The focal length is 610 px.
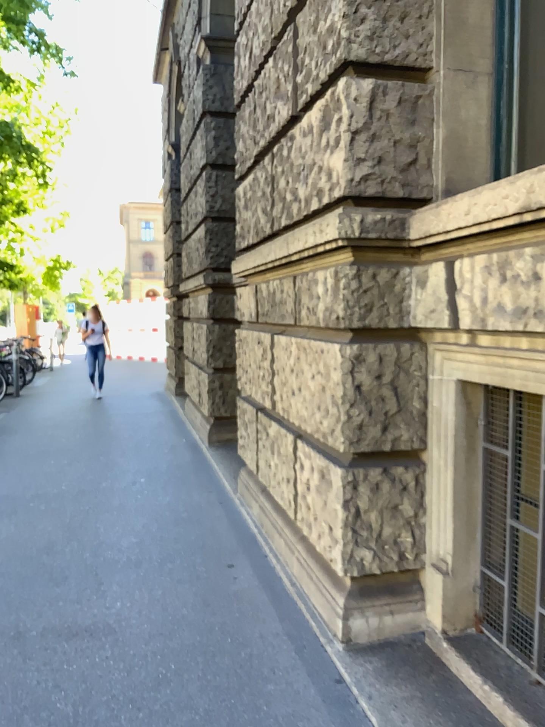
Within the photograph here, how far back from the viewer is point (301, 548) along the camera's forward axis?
10.1 ft

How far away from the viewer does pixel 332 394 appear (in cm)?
254

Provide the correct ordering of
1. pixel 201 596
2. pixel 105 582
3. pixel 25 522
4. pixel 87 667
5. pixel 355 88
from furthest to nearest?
pixel 25 522 → pixel 105 582 → pixel 201 596 → pixel 87 667 → pixel 355 88

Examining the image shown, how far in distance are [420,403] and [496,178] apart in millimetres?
944

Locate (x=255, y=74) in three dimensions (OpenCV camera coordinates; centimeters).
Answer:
(-11, -178, 379)

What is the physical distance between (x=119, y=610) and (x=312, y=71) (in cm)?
265

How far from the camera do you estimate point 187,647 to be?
2604 mm

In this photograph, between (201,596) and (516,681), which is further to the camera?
(201,596)

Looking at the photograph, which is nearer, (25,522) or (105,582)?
(105,582)

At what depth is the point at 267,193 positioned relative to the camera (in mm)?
3457

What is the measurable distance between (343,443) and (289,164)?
1.43m

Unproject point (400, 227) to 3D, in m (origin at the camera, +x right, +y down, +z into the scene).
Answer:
(0.49, -0.52, 2.39)

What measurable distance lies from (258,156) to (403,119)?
55.7 inches

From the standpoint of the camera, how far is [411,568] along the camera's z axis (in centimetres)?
260

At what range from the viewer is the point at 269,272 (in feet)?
11.3

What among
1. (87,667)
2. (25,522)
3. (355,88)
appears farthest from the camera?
(25,522)

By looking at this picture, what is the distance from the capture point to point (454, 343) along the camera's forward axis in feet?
7.40

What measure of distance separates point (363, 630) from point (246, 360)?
2071 millimetres

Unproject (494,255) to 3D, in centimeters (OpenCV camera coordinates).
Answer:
(70, -33, 194)

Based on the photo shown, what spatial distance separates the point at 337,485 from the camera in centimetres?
250

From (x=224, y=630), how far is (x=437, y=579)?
964 millimetres

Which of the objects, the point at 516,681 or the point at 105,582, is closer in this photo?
the point at 516,681

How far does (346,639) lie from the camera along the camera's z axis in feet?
8.34
